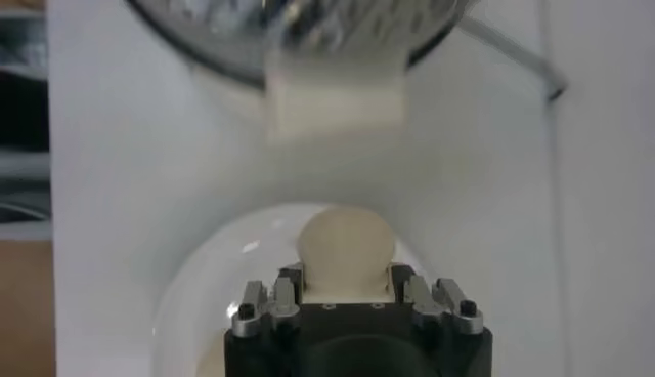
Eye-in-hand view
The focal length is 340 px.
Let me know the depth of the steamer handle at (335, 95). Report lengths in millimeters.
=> around 197 millimeters
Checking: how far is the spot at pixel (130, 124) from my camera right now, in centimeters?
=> around 36.8 centimeters
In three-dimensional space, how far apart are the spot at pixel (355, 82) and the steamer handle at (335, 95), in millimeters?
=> around 14 millimeters
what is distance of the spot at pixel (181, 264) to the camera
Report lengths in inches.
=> around 14.5 inches
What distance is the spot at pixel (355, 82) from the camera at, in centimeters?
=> around 19.7 centimeters
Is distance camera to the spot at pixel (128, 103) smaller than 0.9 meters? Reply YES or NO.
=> YES
